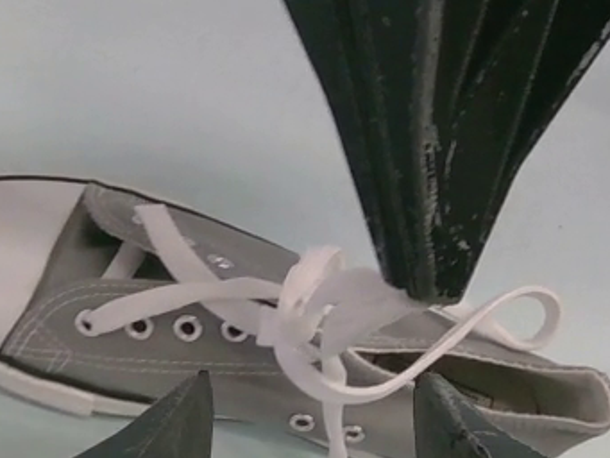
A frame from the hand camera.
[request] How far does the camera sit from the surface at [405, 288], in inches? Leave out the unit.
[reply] 5.1
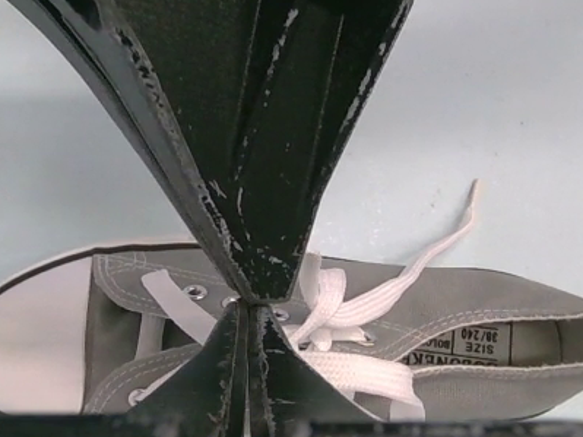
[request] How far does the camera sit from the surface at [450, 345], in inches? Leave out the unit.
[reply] 9.8
